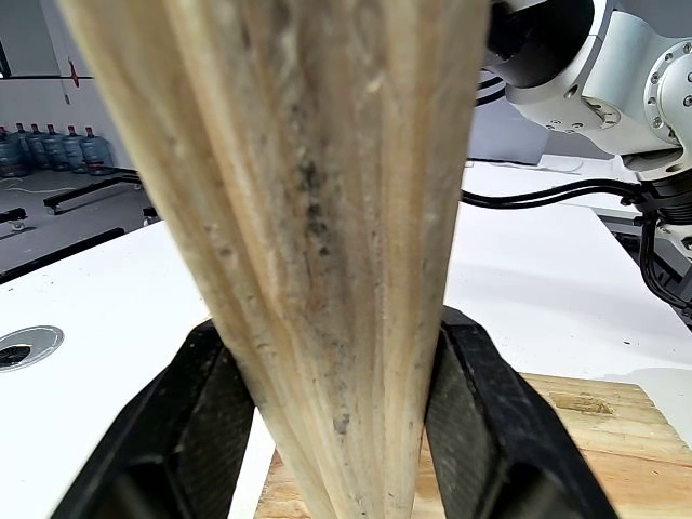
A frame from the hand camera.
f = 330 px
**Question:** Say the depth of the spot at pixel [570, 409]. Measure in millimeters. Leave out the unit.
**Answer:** 209

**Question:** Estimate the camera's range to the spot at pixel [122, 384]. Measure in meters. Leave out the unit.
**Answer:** 0.237

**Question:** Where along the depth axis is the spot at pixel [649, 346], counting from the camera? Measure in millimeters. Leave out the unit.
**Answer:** 296

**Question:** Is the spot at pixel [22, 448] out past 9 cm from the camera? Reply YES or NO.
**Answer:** YES

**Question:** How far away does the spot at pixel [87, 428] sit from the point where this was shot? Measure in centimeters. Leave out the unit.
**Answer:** 20.7

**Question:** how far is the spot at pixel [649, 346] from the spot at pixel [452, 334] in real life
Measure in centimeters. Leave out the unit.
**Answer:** 34.5

